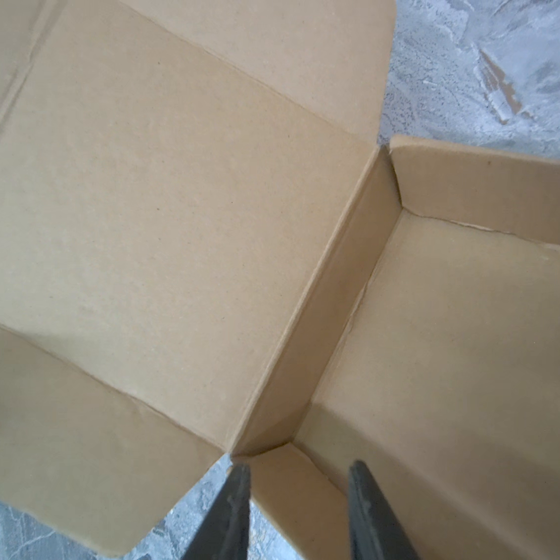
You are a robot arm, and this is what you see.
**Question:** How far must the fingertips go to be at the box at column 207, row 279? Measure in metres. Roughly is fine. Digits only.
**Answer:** 0.08

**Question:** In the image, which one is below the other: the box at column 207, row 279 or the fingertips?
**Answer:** the fingertips

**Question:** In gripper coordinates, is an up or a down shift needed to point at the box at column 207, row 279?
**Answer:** up

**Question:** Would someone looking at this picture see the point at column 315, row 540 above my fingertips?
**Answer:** no

